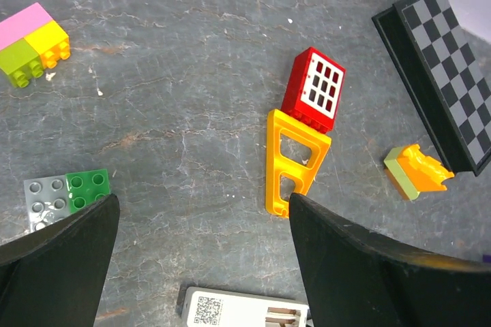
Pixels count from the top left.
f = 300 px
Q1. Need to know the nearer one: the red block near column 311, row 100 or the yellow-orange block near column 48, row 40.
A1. the yellow-orange block

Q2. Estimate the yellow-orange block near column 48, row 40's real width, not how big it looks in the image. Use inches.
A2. 1.2 inches

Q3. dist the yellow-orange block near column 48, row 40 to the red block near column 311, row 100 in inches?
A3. 11.6 inches

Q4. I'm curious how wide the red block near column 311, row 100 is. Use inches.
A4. 2.8 inches

